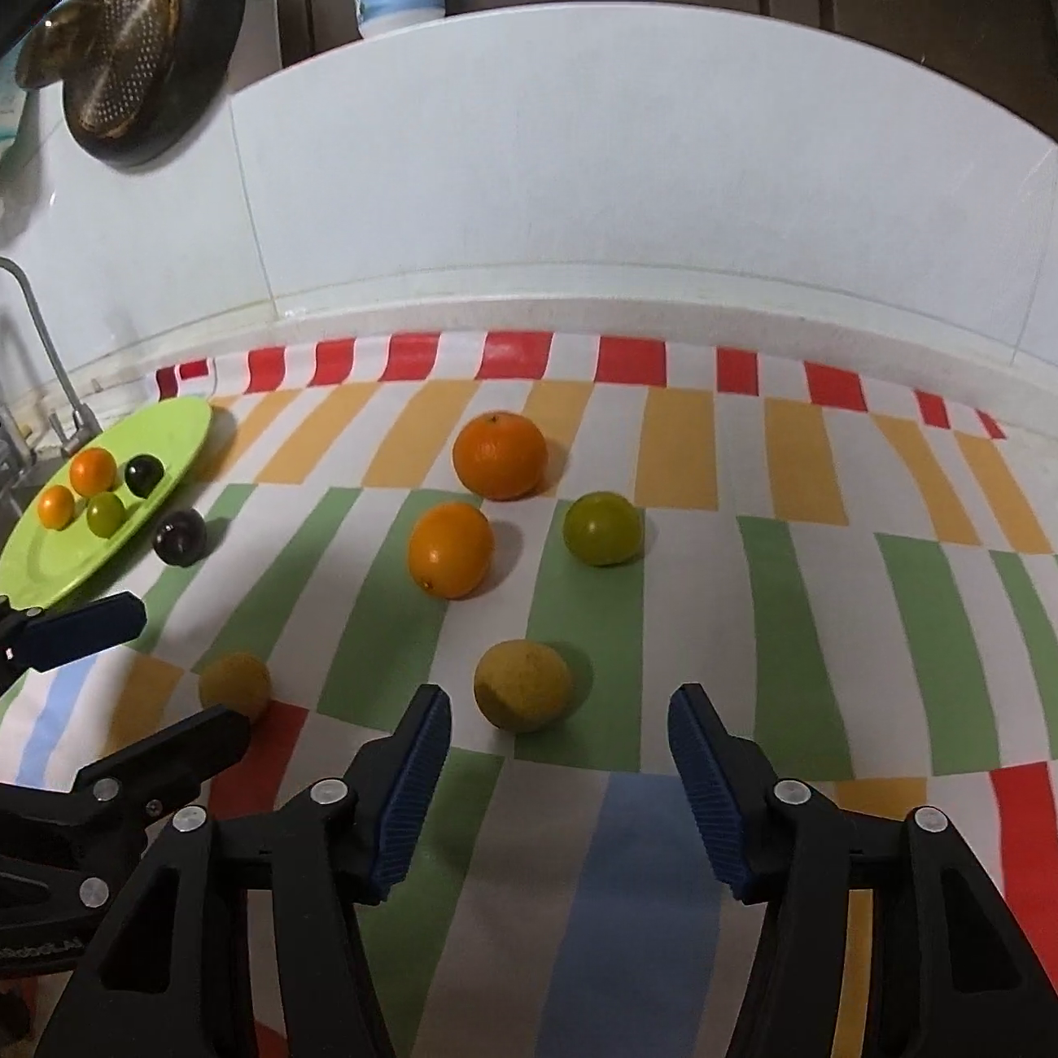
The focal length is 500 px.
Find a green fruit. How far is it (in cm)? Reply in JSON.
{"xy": [603, 526], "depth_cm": 18.0}
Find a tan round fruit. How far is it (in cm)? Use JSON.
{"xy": [522, 681], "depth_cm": 13.9}
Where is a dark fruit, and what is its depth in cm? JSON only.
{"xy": [183, 534], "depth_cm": 19.3}
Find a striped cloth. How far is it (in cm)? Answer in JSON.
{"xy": [857, 574], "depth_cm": 18.4}
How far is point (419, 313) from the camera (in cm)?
30.8
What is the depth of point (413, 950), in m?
0.102
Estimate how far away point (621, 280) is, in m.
0.286
